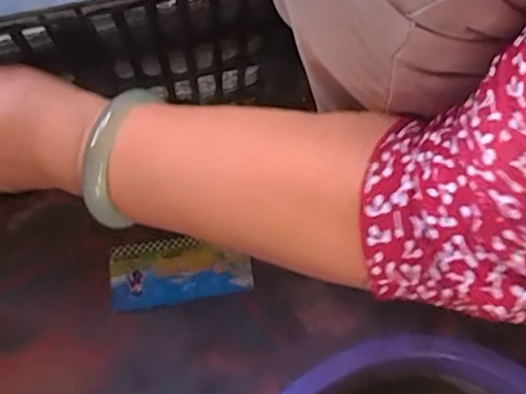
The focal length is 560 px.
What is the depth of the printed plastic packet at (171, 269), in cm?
51.4
